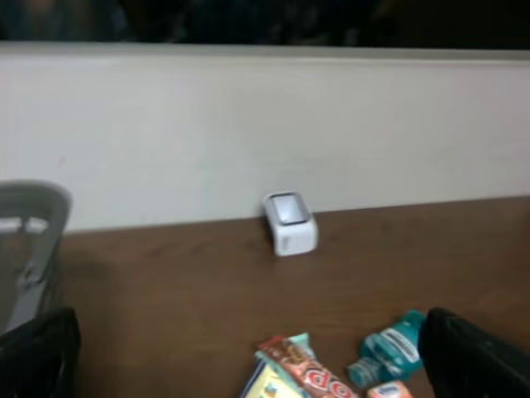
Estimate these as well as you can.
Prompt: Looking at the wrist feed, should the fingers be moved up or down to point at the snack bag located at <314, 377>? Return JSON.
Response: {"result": "down"}

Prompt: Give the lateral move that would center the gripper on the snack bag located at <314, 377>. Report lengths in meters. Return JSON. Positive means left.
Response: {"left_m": -0.089}

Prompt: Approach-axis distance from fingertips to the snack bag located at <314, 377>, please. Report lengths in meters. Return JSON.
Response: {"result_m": 0.251}

